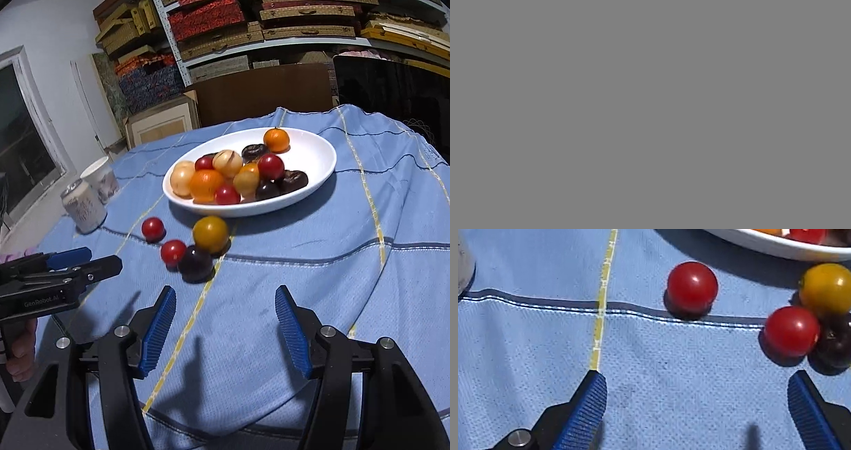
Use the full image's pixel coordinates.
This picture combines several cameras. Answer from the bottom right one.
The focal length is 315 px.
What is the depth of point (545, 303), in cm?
18.4
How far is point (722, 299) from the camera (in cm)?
19.9
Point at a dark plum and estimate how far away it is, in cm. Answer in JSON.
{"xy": [842, 341], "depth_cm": 16.0}
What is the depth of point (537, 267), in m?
0.201
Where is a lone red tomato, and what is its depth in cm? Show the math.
Location: (692, 284)
Edges: (666, 288), (718, 288)
Span in the image = 718 - 666 = 52 px
Real span ~ 2.9 cm
Depth = focal length * real span / span in the image = 315 * 2.9 / 52 = 17.6 cm
